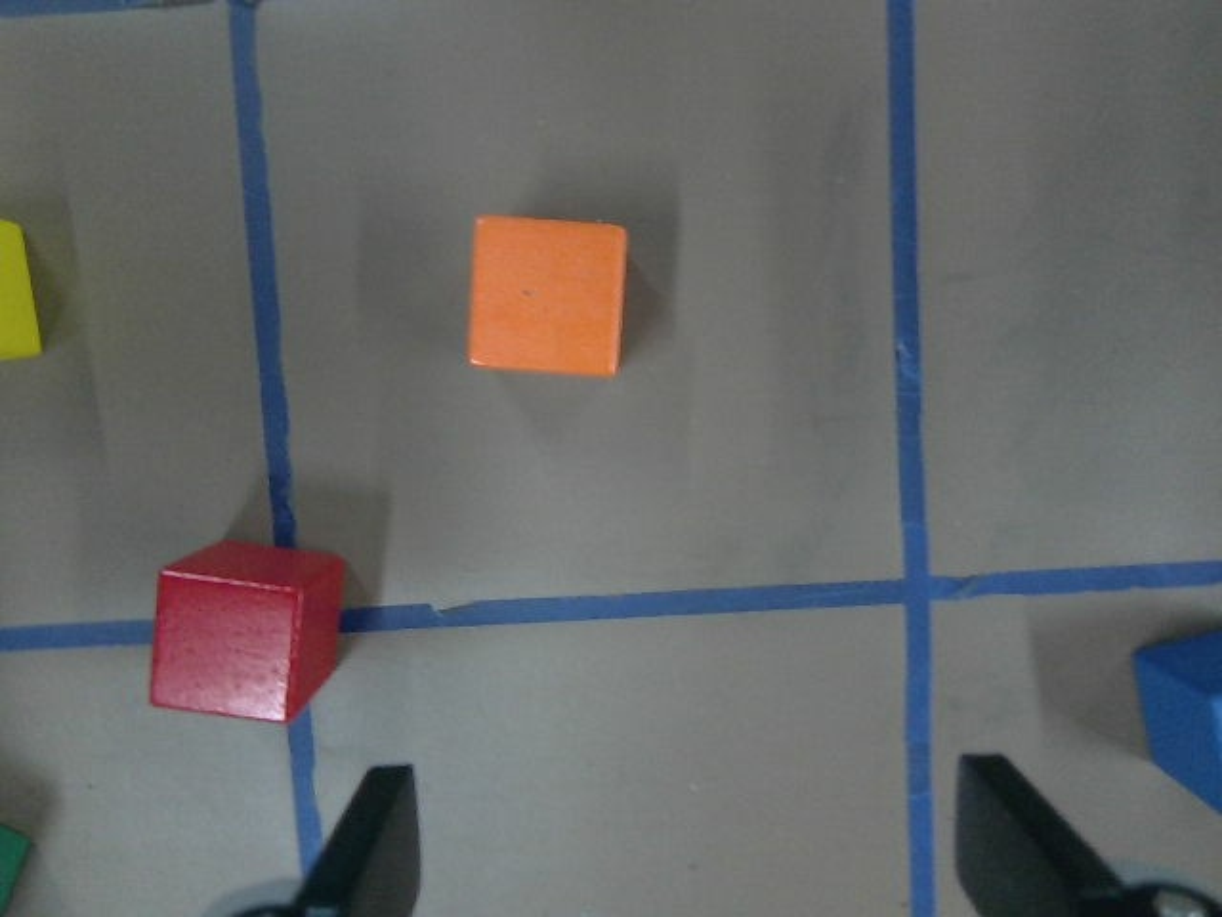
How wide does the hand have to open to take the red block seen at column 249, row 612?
around 2.5in
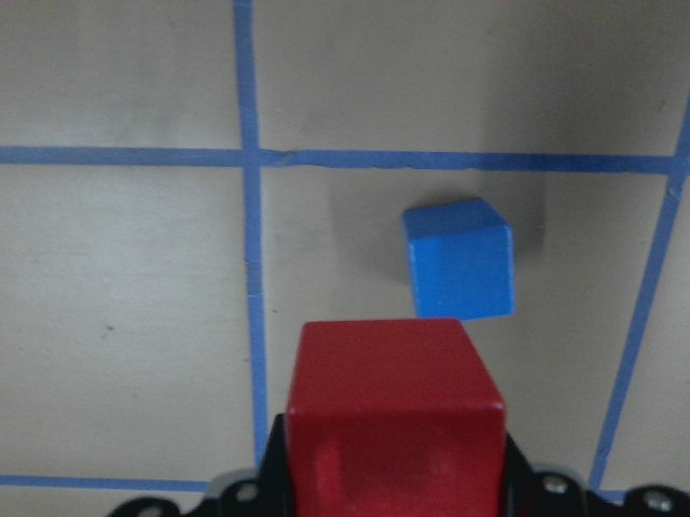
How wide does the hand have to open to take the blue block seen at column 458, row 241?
around 1.9in
